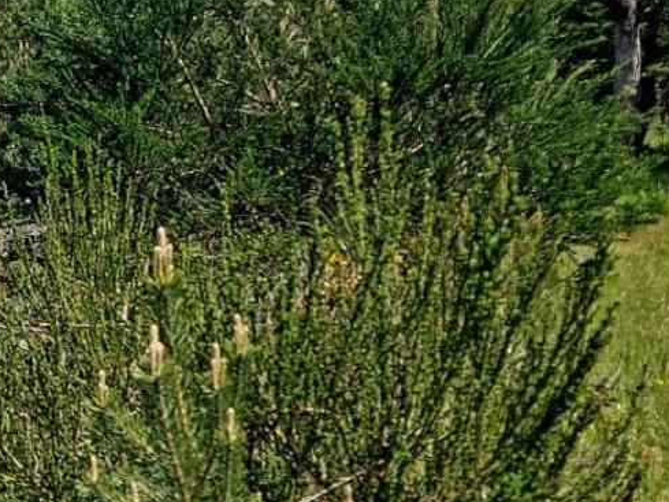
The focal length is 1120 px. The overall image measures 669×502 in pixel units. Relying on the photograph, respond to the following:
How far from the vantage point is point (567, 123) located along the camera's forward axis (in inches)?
246

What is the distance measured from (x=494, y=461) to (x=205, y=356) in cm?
55

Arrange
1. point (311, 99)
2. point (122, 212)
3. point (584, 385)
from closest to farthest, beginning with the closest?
point (584, 385) → point (122, 212) → point (311, 99)

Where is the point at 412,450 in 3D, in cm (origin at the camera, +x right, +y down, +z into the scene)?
(12, 35, 208)

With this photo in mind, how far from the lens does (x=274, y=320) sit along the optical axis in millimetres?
2231

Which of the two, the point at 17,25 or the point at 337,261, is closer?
the point at 337,261

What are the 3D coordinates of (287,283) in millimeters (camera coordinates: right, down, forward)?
(-98, 62, 2238)

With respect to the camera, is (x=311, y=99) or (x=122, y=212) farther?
(x=311, y=99)

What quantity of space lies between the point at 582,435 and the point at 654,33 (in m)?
24.4

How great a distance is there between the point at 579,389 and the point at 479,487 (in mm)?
260

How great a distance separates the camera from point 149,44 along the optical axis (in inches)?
213

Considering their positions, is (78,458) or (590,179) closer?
(78,458)

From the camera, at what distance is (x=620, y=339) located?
8.13m

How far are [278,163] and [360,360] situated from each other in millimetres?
3054

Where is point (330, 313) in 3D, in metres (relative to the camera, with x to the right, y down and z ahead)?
(-0.02, 0.12, 2.27)

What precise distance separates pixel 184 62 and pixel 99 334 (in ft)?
10.1

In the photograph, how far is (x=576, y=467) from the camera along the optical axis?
2577 millimetres

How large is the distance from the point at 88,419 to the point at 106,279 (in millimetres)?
620

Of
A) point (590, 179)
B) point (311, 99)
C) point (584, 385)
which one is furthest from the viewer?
point (590, 179)

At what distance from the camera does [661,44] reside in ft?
76.4

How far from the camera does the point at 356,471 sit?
6.81 feet

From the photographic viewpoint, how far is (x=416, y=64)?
17.1 ft

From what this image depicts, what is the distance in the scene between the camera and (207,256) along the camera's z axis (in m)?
2.87
